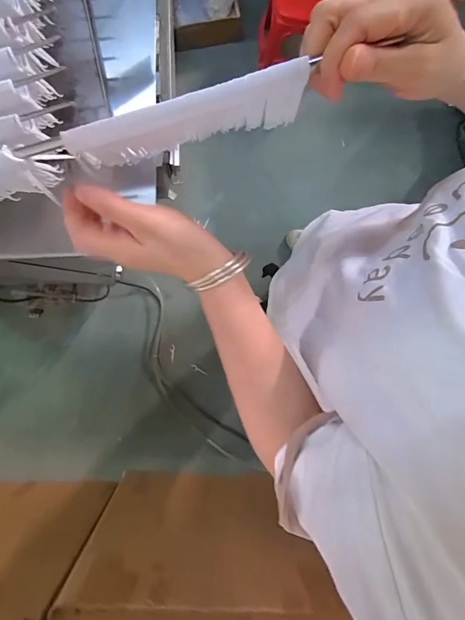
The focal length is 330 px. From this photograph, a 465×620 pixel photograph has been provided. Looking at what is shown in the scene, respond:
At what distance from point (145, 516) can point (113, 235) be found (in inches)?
42.32

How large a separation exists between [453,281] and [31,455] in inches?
56.58

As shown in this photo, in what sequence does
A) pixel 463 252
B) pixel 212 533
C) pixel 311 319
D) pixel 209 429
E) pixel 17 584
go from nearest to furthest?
pixel 463 252
pixel 311 319
pixel 17 584
pixel 212 533
pixel 209 429

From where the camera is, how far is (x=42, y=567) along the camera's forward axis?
0.922m

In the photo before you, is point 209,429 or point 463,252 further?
point 209,429

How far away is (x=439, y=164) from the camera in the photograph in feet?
3.700

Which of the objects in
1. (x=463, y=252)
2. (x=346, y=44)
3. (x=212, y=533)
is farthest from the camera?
(x=212, y=533)

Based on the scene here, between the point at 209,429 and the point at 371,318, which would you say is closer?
the point at 371,318

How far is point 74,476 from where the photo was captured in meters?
1.276

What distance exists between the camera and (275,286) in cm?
51.5

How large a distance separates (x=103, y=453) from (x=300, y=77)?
1.415 meters

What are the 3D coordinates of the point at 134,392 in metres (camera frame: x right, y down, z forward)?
(-0.417, 0.296, 1.457)

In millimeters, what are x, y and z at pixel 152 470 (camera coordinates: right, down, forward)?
(-309, 545, 1385)

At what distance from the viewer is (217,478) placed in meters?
1.337

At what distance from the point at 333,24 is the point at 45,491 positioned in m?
1.400

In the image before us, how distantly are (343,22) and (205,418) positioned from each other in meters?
1.270

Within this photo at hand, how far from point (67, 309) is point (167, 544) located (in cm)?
68.3

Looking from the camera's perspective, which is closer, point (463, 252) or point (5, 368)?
point (463, 252)

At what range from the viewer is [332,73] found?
0.178 m

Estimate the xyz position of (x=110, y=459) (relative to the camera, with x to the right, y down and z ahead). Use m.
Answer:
(-0.458, 0.501, 1.345)

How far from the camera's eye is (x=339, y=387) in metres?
0.259

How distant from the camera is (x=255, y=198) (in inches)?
50.93

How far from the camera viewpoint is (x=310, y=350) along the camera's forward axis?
338 millimetres
